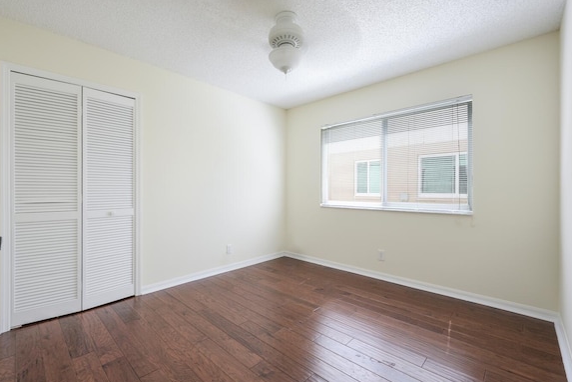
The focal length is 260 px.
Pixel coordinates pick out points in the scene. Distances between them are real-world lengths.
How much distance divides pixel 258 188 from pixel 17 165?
2.71 metres

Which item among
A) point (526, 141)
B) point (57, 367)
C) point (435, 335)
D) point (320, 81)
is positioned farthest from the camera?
point (320, 81)

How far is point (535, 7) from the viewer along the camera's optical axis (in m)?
2.06

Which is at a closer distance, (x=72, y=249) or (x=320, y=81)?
(x=72, y=249)

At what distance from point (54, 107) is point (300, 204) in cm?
327

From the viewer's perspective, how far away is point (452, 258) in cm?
285

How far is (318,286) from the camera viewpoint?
3.11 m

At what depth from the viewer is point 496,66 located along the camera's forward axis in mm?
2623

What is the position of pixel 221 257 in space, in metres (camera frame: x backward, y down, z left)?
(-3.58, 0.93, 0.91)

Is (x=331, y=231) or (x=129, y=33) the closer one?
(x=129, y=33)

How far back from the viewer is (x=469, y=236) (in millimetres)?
2754

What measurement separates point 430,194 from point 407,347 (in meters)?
1.75

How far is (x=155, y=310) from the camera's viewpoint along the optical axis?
2433 millimetres

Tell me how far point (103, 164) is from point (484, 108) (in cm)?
385

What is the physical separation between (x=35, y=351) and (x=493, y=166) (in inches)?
164

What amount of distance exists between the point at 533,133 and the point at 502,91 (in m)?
0.49

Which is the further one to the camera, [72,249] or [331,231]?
[331,231]

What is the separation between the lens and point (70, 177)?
234cm

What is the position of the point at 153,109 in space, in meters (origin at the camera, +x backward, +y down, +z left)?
(-2.89, -0.92, 1.51)

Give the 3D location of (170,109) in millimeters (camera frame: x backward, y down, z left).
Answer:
(-3036, -963, 1378)

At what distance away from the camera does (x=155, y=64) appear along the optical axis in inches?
113

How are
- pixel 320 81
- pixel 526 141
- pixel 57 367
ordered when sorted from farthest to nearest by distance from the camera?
pixel 320 81
pixel 526 141
pixel 57 367

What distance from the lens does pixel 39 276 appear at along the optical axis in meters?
2.17
